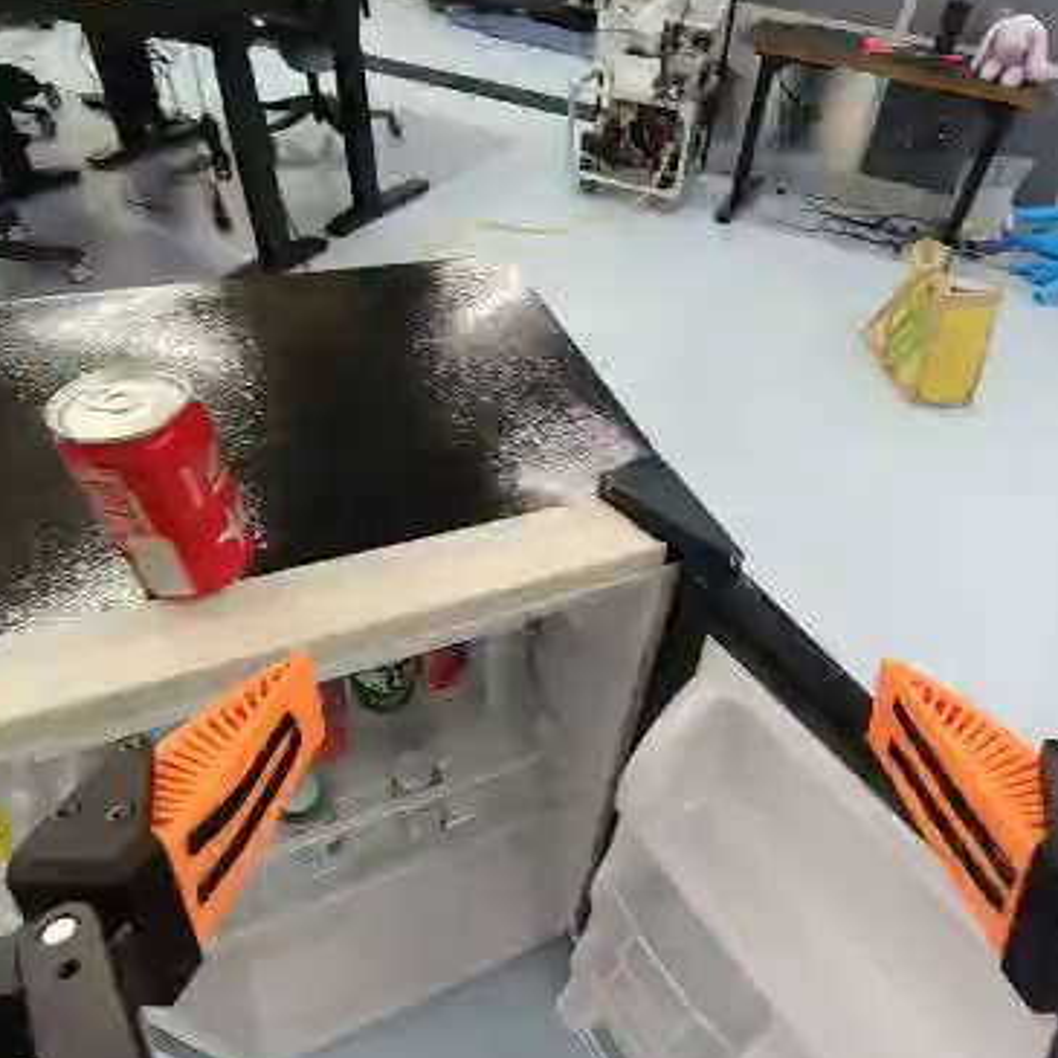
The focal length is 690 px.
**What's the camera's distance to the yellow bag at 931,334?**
Approx. 6 ft

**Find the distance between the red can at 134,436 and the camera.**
Approx. 1 ft

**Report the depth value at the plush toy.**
Approx. 8 ft

